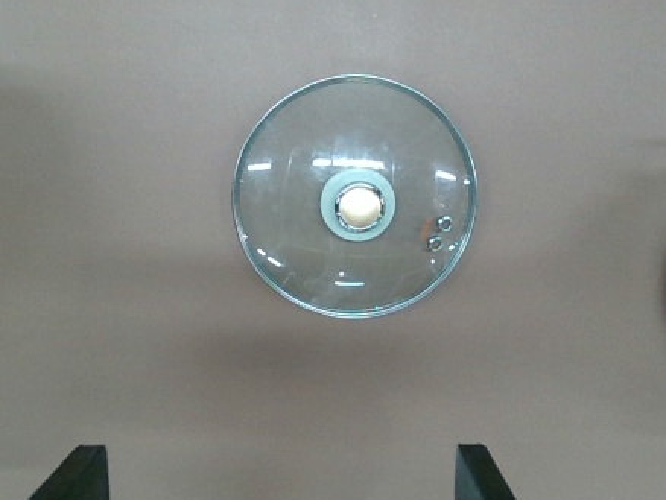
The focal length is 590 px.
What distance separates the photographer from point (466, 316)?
60.6 centimetres

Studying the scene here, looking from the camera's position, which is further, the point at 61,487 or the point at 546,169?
the point at 546,169

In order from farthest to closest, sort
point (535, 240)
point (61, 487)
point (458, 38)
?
point (535, 240)
point (458, 38)
point (61, 487)

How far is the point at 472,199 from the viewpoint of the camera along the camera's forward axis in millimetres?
580

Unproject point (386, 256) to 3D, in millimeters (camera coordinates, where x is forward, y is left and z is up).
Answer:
(591, -54, -6)

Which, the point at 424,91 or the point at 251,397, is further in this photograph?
the point at 251,397

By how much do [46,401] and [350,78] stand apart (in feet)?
1.50

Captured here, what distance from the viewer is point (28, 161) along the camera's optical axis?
0.56 meters

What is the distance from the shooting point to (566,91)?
564 mm

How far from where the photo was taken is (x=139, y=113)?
55.7cm

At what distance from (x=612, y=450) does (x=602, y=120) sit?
0.35m

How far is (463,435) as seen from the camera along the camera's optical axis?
2.072ft

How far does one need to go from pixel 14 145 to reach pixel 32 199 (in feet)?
0.18

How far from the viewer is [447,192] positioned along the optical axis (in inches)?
22.84

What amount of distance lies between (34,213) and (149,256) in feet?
0.40

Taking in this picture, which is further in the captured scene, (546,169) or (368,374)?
(368,374)

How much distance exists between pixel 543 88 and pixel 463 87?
3.05 inches

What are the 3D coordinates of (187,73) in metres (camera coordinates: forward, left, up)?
(0.551, 0.138, 0.167)

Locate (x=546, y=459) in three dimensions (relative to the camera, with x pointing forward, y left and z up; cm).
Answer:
(63.9, -22.9, -22.5)

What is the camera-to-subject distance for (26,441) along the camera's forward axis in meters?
0.62

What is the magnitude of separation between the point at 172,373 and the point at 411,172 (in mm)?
318

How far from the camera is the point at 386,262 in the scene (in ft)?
1.94

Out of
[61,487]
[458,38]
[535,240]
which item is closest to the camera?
[61,487]
